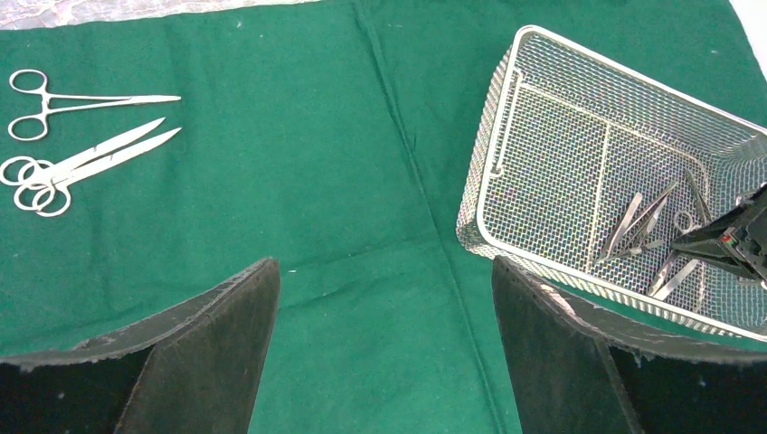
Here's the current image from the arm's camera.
Are the gripper fingertips closer than 20 inches to the scissors near (153, 99)? True or false?
Answer:
True.
